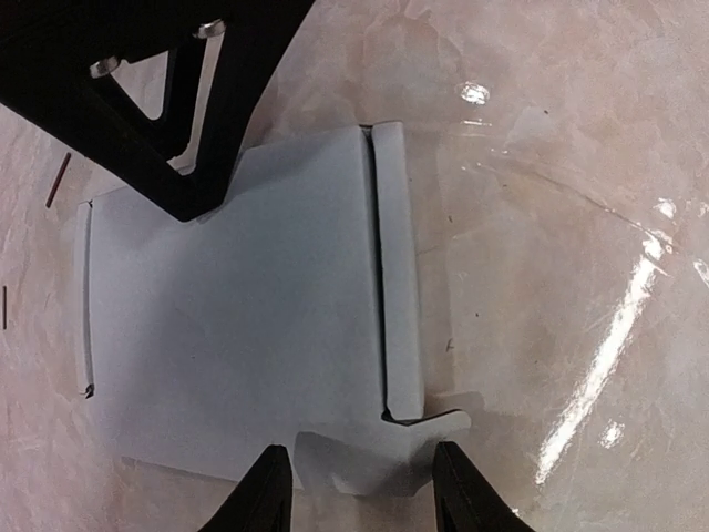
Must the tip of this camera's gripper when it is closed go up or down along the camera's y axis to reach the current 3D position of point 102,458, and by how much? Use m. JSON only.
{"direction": "down", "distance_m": 0.048}

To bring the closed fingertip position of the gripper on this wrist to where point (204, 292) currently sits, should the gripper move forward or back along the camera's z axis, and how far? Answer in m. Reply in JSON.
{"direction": "forward", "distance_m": 0.018}

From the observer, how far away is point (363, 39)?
0.135 m

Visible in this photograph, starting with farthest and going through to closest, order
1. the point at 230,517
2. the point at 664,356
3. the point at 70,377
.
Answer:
the point at 70,377 → the point at 664,356 → the point at 230,517

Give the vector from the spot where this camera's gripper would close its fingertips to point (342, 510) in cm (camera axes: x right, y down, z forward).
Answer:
(-0.6, 3.6, 2.7)

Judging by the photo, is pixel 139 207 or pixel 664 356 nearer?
pixel 664 356

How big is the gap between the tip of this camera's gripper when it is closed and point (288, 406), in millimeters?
25

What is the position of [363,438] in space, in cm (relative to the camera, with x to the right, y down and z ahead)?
(0.2, 4.6, 9.9)

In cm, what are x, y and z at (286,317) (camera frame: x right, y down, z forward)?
(-1.9, 1.4, 10.5)

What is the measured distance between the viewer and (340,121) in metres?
0.134

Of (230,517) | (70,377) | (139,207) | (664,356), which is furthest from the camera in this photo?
(70,377)

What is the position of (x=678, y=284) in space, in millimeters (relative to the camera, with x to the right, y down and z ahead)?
(106, 6, 98)

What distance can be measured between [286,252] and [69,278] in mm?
149

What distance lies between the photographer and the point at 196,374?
0.366ft

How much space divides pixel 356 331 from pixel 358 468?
1.55 inches

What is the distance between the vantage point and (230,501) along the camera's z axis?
6.6cm

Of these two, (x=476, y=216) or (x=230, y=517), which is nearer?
(x=230, y=517)

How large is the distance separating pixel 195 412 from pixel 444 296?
0.286ft

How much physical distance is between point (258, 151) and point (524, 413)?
0.115m

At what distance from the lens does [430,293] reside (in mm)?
121

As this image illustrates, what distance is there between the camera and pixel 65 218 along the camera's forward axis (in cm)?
17.6

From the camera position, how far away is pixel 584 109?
11.1 cm

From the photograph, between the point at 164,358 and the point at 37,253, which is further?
the point at 37,253

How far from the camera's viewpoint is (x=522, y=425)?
10.9 centimetres

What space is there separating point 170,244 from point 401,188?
0.076 m

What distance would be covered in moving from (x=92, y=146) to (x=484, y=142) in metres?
0.112

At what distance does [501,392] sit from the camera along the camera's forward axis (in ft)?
0.366
